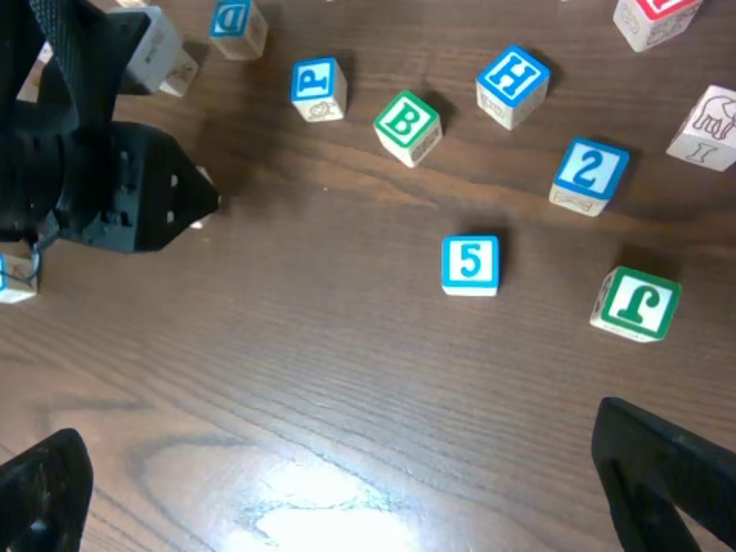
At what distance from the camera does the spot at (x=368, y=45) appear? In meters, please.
Around 0.354 meters.
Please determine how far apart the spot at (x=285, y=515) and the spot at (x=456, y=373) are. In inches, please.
Around 5.5 inches.
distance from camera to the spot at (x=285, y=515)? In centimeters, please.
Around 31.0 centimeters.
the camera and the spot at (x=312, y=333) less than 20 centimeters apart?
No.
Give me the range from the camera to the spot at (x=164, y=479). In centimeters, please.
Around 33.3 centimeters.
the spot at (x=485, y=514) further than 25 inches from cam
No.
